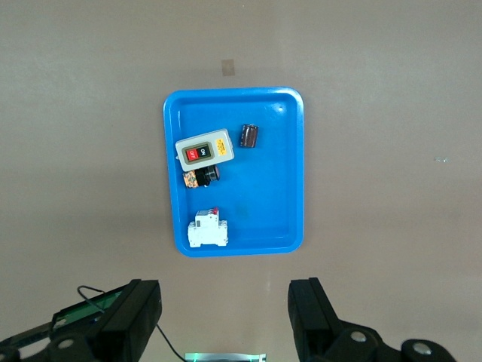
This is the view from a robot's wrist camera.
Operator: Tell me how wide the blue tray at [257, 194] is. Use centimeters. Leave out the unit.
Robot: 26.3
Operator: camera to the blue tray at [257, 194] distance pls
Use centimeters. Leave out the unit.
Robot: 61.3
